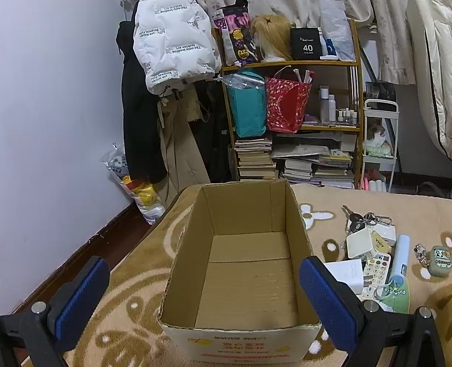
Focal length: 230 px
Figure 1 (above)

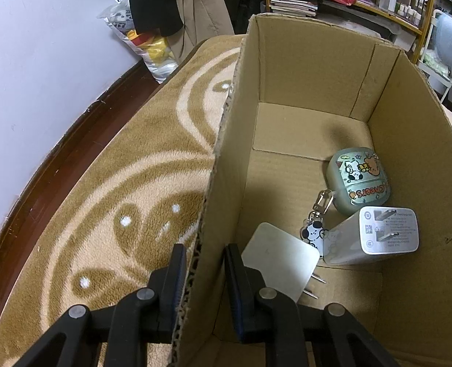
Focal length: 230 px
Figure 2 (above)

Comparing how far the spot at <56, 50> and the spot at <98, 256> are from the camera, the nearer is the spot at <98, 256>.
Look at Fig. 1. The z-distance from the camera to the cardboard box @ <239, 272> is thirteen inches.
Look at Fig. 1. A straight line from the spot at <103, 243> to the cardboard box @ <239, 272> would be forty-one inches long.
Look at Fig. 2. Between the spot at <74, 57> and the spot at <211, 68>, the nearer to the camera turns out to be the spot at <211, 68>.
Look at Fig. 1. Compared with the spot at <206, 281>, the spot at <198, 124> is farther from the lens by thirty-four inches.
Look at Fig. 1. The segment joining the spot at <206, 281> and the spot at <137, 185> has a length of thirty-five inches.
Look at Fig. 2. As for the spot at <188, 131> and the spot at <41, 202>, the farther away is the spot at <41, 202>.
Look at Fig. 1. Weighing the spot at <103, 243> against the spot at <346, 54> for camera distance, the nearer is the spot at <346, 54>.
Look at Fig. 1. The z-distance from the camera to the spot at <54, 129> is thirty-one inches.
